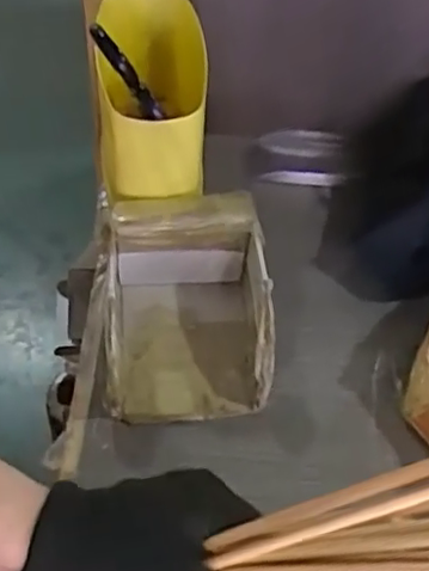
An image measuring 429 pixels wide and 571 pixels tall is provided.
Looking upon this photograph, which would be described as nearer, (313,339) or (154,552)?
(154,552)

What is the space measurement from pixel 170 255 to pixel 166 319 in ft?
0.14

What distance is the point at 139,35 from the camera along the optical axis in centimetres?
58.7

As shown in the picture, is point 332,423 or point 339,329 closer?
point 332,423

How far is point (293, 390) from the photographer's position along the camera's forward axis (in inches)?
18.57

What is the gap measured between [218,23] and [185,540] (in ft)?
1.66

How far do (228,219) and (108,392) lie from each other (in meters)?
0.14

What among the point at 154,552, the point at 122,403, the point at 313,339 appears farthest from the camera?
the point at 313,339

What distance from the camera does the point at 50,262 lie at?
134.4 cm

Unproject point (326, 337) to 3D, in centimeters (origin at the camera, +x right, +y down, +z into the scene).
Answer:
(7.9, 3.9, 50.8)

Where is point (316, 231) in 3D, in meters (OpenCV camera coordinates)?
(0.077, -0.039, 0.560)

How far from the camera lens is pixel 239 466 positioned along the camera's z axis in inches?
17.25

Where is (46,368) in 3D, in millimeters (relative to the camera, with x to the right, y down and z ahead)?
(-292, 147, 1214)

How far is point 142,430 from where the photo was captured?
443mm

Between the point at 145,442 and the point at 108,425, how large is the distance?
1.01 inches

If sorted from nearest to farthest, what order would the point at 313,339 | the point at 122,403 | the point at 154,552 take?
the point at 154,552
the point at 122,403
the point at 313,339

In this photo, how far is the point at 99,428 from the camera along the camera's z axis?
44.1 centimetres

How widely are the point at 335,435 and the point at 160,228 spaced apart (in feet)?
0.58

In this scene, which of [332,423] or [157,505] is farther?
[332,423]

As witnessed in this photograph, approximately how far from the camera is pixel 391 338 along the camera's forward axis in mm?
500

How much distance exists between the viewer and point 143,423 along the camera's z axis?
0.45 m

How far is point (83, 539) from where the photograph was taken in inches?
12.53

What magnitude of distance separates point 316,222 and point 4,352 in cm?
81.5
